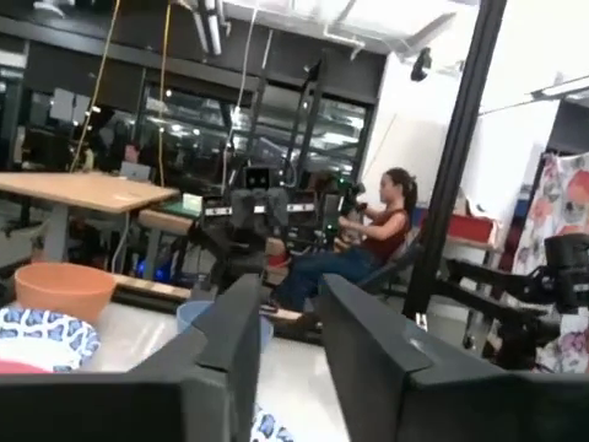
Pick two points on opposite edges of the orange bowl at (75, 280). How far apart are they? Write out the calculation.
Physical size ~ 16.5 cm
Edges: (15, 277), (109, 300)
Size in the image = sqrt((109 - 15)**2 + (300 - 277)**2) = 97 px
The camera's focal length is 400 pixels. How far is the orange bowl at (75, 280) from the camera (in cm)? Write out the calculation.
Distance from the camera = focal length * physical size / size in the image = 400 * 16.5 / 97 = 68.0 cm
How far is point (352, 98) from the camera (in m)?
4.753
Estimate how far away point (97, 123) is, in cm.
440.4
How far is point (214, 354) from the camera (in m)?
0.064
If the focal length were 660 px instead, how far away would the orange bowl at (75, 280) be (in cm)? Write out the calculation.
Distance from the camera = focal length * physical size / size in the image = 660 * 16.5 / 97 = 112.3 cm
